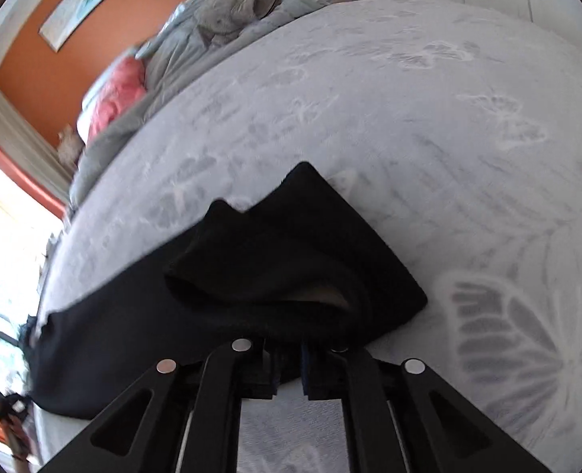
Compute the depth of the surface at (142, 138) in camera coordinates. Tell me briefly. 67.4 centimetres, roughly.
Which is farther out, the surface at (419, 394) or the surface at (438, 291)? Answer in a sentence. The surface at (438, 291) is more distant.
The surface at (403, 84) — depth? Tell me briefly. 18.4 centimetres or so.
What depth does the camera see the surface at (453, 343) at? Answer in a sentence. That's 8.3 centimetres.
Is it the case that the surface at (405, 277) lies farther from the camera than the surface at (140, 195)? nope
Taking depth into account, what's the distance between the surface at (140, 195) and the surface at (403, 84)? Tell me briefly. 39.7 centimetres
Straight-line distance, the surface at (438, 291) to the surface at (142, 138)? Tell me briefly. Looks like 88.1 centimetres.
